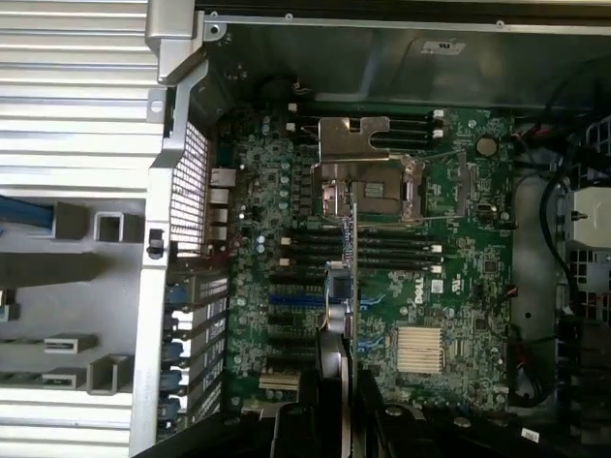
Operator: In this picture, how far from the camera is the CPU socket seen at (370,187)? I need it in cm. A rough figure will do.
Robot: It's roughly 39 cm from the lens.
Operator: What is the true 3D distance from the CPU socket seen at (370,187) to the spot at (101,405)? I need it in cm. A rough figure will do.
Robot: I'd say 37 cm.
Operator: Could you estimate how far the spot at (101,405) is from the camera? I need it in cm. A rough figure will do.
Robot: I'd estimate 40 cm.
